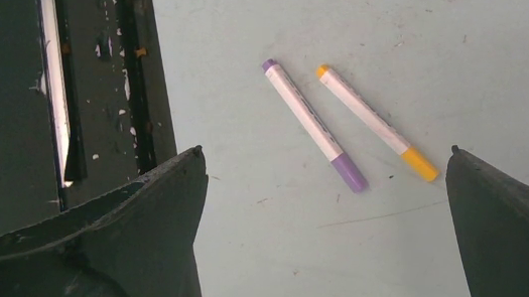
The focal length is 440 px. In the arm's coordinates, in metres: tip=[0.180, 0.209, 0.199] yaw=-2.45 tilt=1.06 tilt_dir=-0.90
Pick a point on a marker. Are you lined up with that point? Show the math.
Marker: pixel (331, 80)
Going straight down, the gripper lands at: (316, 171)
Error right in the image ≈ 0.010 m
Error up in the image ≈ 0.071 m
Image right, in the arm's axes = (cos(yaw), sin(yaw)) = (cos(-2.45), sin(-2.45)) = (-0.770, -0.638)
Image up, in the arm's axes = (-sin(yaw), cos(yaw)) = (0.638, -0.770)
Move = error right × image right + error up × image up = 0.010 × (-0.770, -0.638) + 0.071 × (0.638, -0.770) = (0.038, -0.061) m
Target = tip + move = (0.180, 0.209) + (0.038, -0.061) = (0.218, 0.148) m
Distance to move = √(0.038² + (-0.061)²) = 0.072 m
Lined up (within 0.02 m)? 0.072 ≥ 0.02, so no
